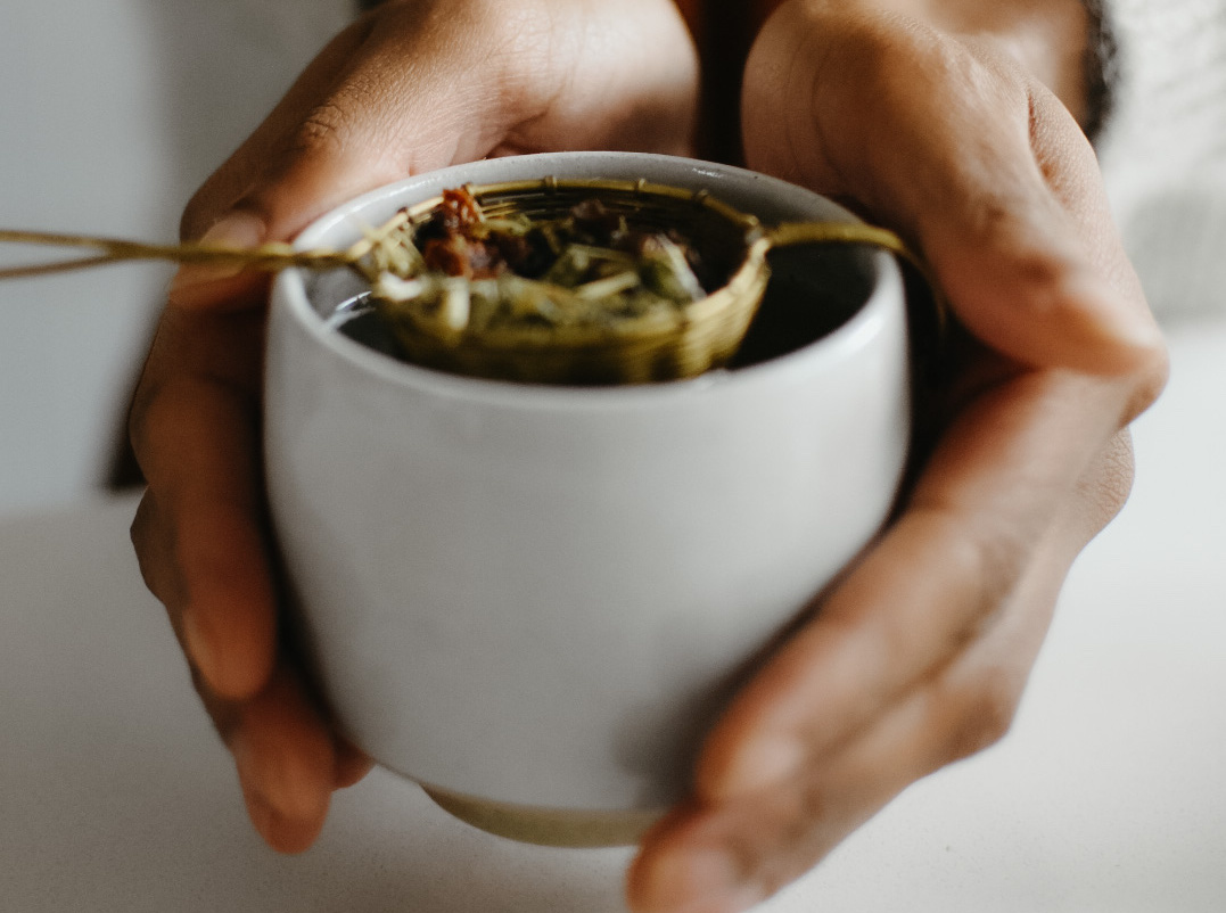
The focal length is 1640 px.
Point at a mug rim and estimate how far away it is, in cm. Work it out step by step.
Position in the image: (556, 393)
Endpoints: (271, 294), (898, 299)
Span in the image = √((898 - 271)² + (299 - 294)²) = 627 px
True span ≈ 8.4 cm
Distance = focal length · true span / span in the image = 1640 · 8.4 / 627 = 22.0 cm
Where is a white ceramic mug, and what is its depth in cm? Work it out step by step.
Position in the image: (564, 531)
Endpoints: (309, 654), (903, 369)
Span in the image = √((903 - 309)² + (654 - 369)²) = 659 px
True span ≈ 8.9 cm
Distance = focal length · true span / span in the image = 1640 · 8.9 / 659 = 22.1 cm
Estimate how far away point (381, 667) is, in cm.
23.3
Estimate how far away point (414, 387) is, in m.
0.212
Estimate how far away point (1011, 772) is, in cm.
29.2
